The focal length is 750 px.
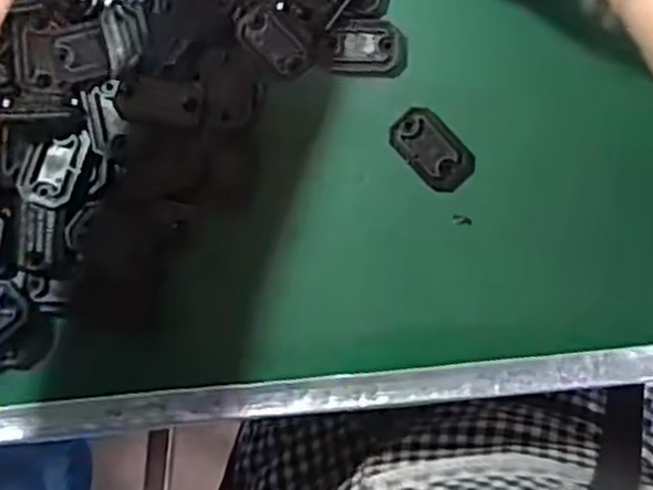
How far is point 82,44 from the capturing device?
38.8 cm

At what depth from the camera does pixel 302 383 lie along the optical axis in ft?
1.291

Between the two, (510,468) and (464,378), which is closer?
(464,378)

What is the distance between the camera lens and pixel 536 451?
1.440ft

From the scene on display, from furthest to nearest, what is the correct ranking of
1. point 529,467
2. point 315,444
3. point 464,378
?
point 315,444, point 529,467, point 464,378

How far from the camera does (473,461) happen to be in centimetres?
43.8

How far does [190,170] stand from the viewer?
1.293ft

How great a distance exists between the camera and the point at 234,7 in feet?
1.255

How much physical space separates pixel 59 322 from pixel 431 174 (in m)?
0.203

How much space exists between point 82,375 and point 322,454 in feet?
0.550

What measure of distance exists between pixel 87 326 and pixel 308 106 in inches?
6.22

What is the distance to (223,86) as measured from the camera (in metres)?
0.390

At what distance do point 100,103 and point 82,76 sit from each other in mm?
16

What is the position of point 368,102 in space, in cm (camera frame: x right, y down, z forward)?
(2.2, -7.6, 39.1)

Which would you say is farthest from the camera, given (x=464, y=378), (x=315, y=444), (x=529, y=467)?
(x=315, y=444)

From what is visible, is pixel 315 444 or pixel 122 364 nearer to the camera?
pixel 122 364

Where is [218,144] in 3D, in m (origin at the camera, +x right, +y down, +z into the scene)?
(-0.054, -0.053, 0.393)

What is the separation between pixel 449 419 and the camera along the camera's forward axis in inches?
18.45

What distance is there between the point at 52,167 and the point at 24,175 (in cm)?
1.4

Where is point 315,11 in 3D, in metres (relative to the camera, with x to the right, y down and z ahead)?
(-0.006, -0.123, 0.385)

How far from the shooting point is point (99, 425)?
0.409m

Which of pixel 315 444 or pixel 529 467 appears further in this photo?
pixel 315 444

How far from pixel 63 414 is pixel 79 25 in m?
0.194
